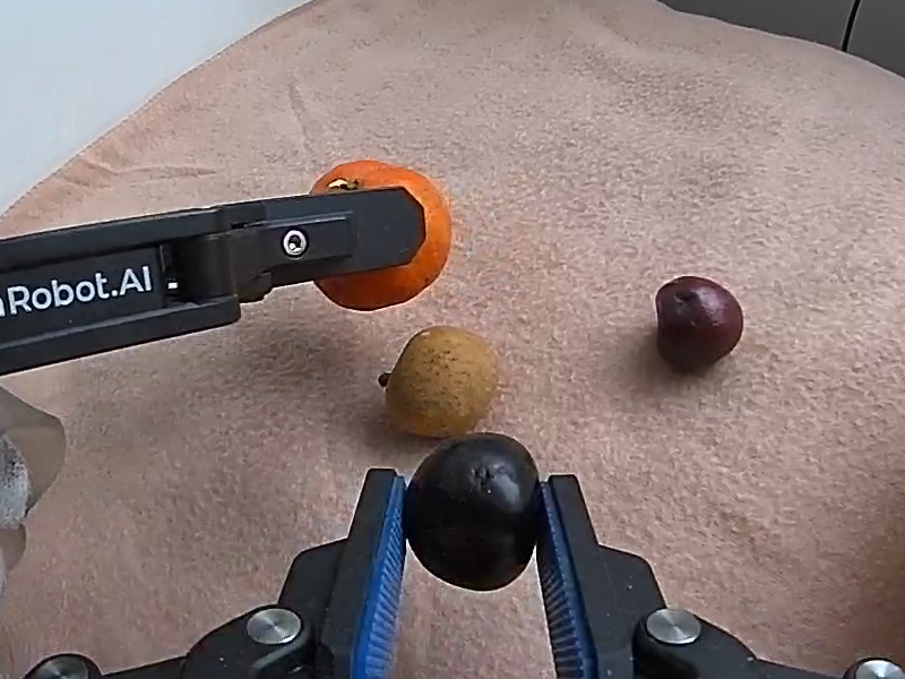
**Question:** In a mirror-image copy of this picture, where would the small yellow fruit @ 442,381 be relative to the dark red fruit @ 699,315: left or right?
**Answer:** right

**Question:** Loading items starting from the right side of the image, is the dark red fruit @ 699,315 loaded after or before the small yellow fruit @ 442,381?
**Answer:** before

